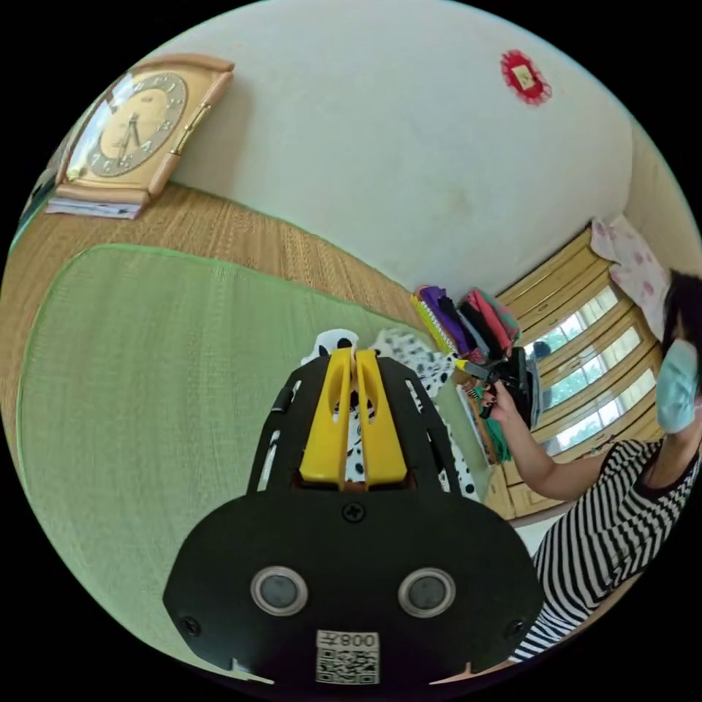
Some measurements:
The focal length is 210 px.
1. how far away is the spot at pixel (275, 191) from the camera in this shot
Somewhere near 0.429 meters.
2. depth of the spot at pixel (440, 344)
Around 0.893 meters.
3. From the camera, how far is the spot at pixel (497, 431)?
I'd say 0.662 meters.
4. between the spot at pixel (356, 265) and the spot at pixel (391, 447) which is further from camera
I think the spot at pixel (356, 265).
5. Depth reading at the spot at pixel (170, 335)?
Depth: 0.209 meters.
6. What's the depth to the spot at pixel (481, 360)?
Maybe 1.040 meters.
